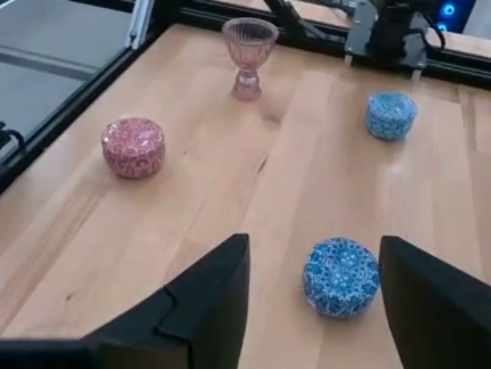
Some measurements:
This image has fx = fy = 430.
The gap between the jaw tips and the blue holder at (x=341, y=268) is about 24.8 cm.
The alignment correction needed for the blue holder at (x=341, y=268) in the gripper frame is 4.0 cm to the right and 13.3 cm down.
